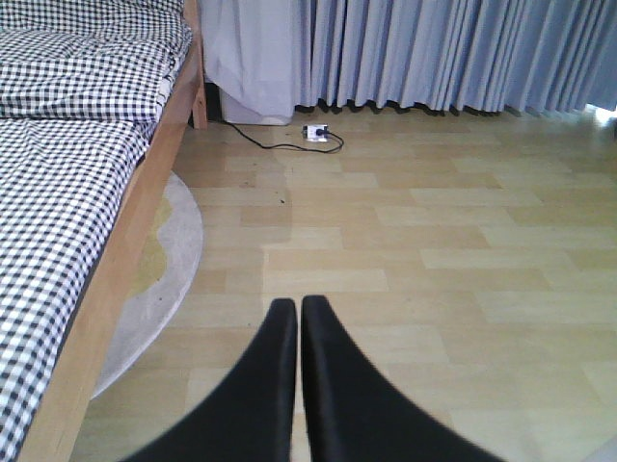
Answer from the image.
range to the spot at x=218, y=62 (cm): 212.4
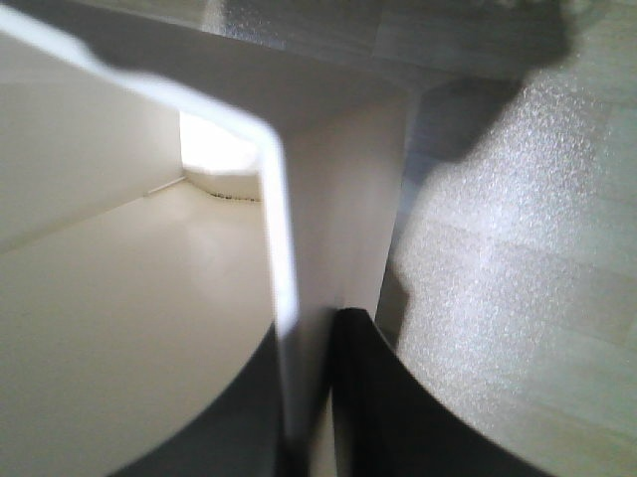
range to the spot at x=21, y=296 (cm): 32.2
